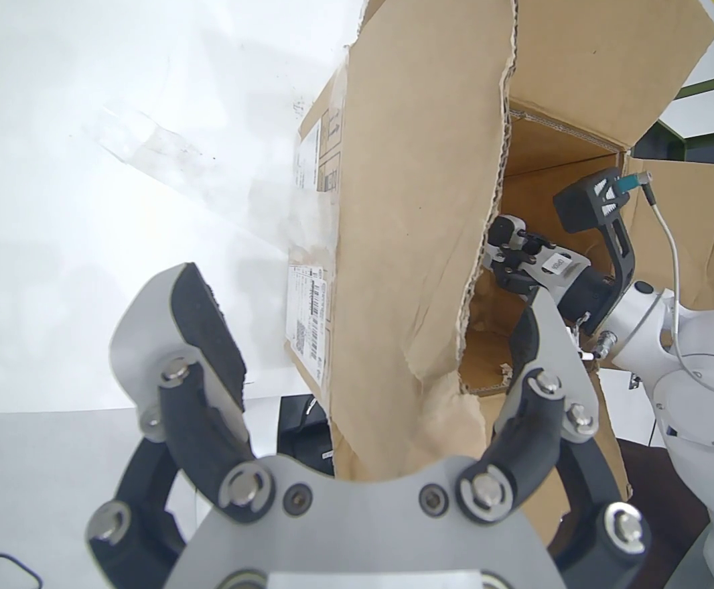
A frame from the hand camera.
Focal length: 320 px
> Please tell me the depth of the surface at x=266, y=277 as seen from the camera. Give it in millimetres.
339 millimetres
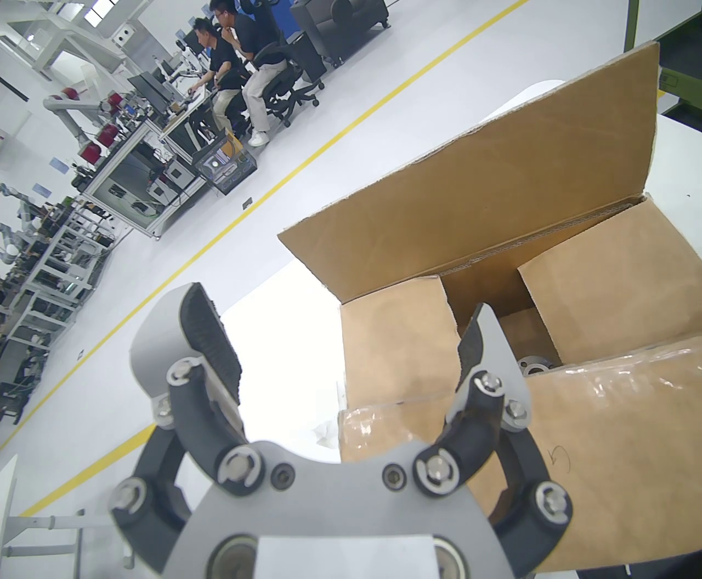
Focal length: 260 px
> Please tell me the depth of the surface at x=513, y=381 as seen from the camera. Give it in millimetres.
85 millimetres
